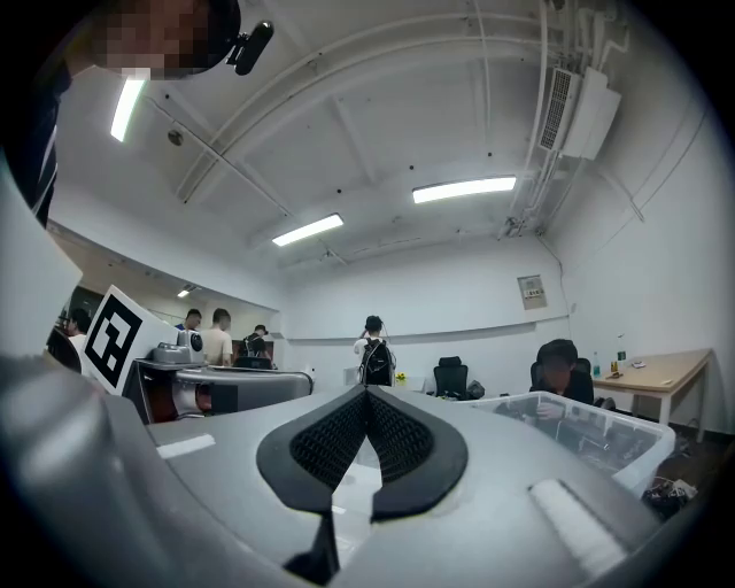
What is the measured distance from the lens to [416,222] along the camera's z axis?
2.761 meters

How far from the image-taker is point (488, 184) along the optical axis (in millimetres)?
1398

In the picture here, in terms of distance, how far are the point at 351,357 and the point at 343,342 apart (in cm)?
31.7

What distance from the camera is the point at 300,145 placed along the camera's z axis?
1578 millimetres

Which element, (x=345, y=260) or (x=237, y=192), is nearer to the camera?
(x=237, y=192)

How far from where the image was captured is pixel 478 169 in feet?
5.736

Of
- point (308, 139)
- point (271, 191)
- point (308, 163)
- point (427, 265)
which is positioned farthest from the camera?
point (427, 265)

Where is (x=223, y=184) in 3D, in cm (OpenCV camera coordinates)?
(-212.7, -163.7, 183.7)

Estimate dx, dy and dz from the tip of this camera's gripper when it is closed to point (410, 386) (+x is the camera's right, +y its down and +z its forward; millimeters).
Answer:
(504, 1015, 1762)

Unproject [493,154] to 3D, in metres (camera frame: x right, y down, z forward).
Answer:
(1.553, -1.756, 1.510)

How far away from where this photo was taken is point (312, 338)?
338.2cm

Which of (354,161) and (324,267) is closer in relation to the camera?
(354,161)

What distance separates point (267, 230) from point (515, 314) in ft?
14.646

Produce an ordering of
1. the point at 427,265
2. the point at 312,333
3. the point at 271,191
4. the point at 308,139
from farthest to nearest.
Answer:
the point at 312,333, the point at 427,265, the point at 271,191, the point at 308,139

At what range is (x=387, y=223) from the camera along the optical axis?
9.223 ft

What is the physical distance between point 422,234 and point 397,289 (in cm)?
101.9

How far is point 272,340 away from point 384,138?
433.9 cm

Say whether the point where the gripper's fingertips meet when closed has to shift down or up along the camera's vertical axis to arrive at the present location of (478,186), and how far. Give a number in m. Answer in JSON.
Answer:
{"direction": "up", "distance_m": 1.188}

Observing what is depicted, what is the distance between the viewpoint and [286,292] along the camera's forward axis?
391.7 centimetres

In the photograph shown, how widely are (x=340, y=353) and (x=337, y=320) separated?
0.612m

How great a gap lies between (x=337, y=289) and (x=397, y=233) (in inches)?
63.11

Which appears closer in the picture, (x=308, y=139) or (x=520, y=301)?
(x=308, y=139)

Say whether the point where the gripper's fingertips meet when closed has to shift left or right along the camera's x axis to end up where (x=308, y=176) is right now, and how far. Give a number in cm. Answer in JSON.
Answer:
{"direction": "left", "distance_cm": 79.5}

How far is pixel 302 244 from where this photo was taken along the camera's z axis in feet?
10.938

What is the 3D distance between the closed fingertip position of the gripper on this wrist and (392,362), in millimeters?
1764

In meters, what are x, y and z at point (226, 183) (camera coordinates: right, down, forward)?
(-2.057, -1.639, 1.837)

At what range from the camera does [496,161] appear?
1.581m
